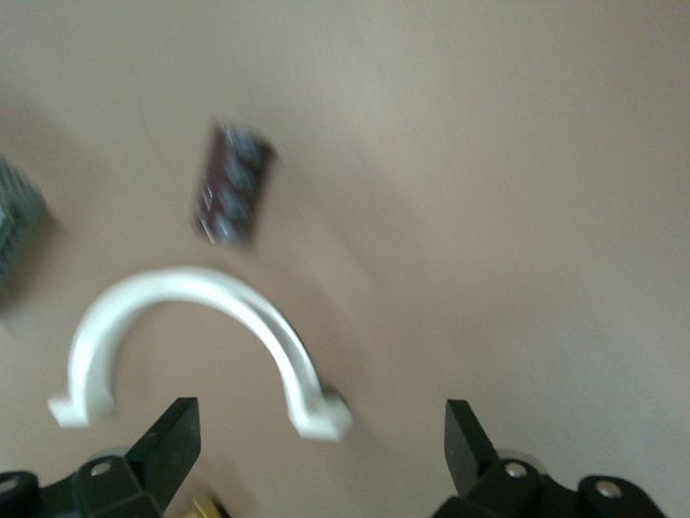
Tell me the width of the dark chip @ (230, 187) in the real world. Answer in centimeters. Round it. 3 cm.
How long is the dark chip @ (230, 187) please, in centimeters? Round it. 6 cm.
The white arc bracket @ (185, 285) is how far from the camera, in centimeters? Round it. 26 cm.
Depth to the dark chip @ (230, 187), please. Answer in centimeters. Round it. 23 cm.
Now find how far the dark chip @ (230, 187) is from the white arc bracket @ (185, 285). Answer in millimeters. 73 mm.
